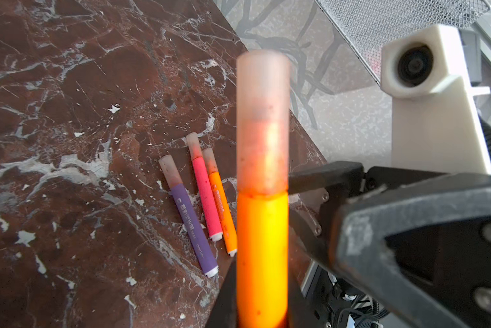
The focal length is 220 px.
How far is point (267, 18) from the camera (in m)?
0.633
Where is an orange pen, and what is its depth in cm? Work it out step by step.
Pixel: (264, 68)
Edges: (237, 198), (287, 199)
Apparent size = √((287 - 237)² + (199 - 198)²) = 50 px
Real size ≈ 1.4 cm
Depth = focal length × real size / apparent size = 220 × 1.4 / 50 = 6.2 cm
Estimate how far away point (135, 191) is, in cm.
23.2
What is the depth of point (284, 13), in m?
0.607
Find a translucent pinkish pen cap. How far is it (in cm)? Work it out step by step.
Pixel: (167, 163)
Edges: (163, 156), (176, 185)
Apparent size = √((176 - 163)² + (185 - 156)²) = 32 px
Real size ≈ 3.5 cm
Depth = focal length × real size / apparent size = 220 × 3.5 / 32 = 24.1 cm
